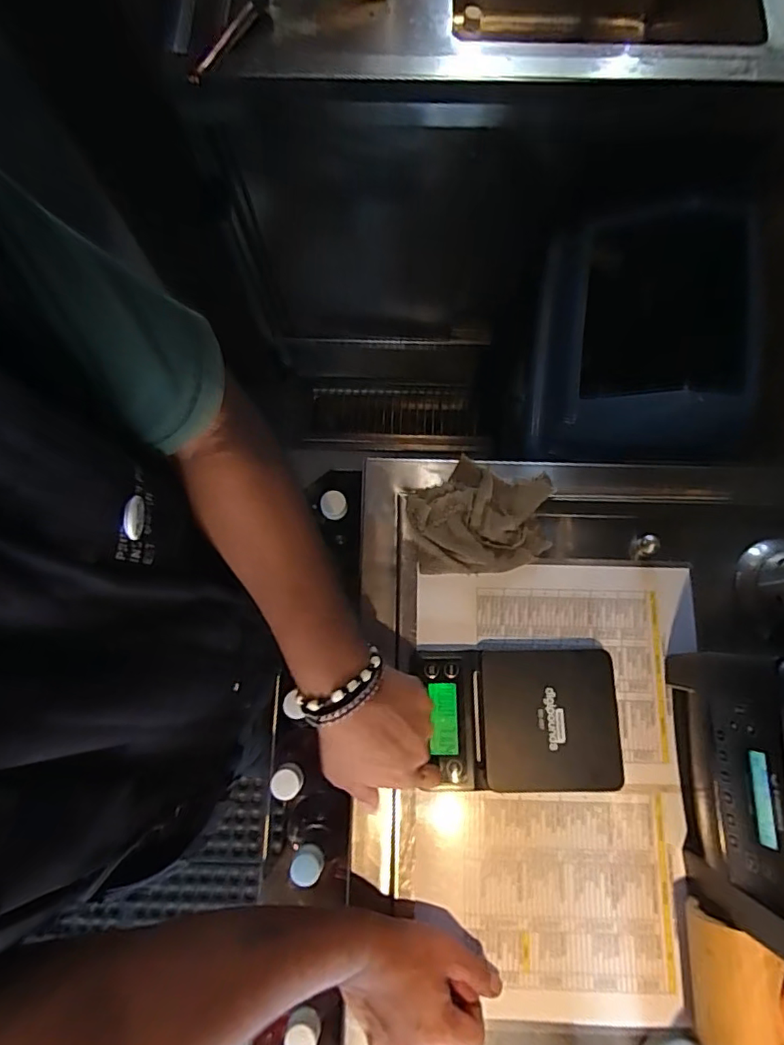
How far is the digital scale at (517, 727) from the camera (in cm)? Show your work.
Edges: (432, 718), (618, 718)
Physical size ≈ 17.6 cm
Size in pixels = 618 - 432 = 186 px
Focal length ≈ 530 px
Distance = focal length * physical size / size in pixels = 530 * 17.6 / 186 = 50.2 cm
